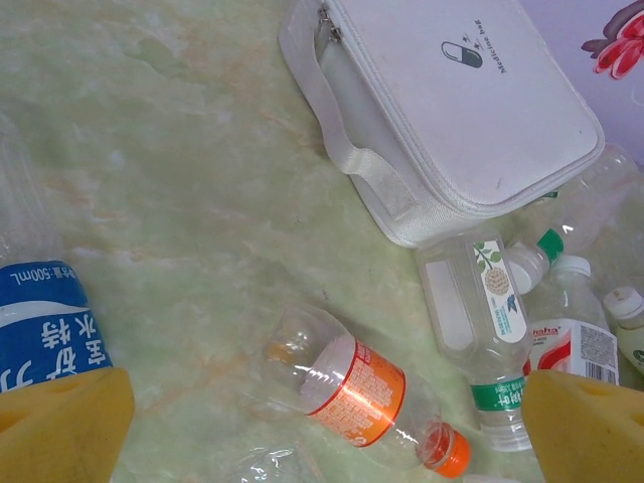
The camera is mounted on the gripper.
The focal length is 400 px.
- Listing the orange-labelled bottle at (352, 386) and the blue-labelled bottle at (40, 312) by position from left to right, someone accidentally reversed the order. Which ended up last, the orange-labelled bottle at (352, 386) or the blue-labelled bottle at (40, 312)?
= the blue-labelled bottle
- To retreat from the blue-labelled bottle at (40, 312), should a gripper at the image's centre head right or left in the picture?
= right
